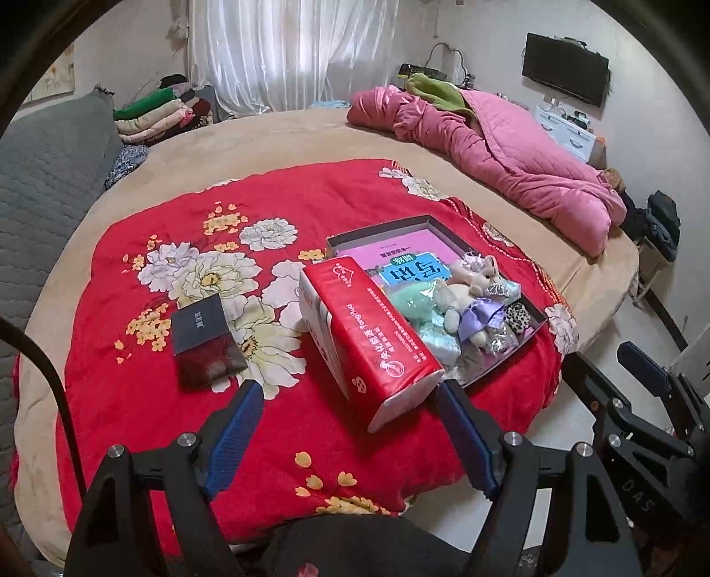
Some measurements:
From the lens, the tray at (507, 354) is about 295 millimetres away.
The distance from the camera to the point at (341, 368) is 265 millimetres.
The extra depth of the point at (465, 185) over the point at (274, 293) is 326 millimetres.
